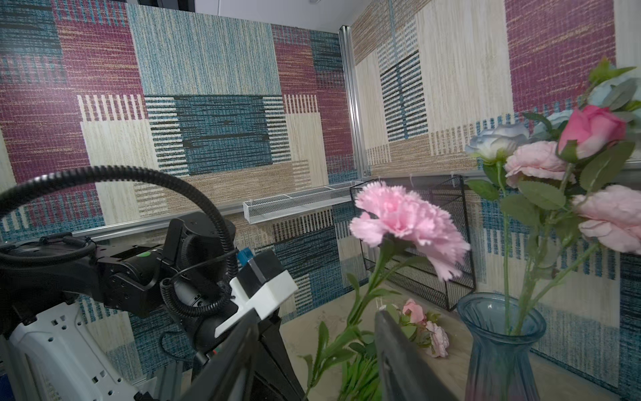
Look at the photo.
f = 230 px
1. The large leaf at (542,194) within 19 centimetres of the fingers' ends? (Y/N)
N
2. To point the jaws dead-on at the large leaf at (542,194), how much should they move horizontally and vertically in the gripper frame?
right by 28.3 centimetres / down by 3.5 centimetres
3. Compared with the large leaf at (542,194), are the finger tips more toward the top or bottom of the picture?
bottom
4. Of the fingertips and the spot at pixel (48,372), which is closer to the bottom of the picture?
the spot at pixel (48,372)
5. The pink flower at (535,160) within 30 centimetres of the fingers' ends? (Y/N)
N
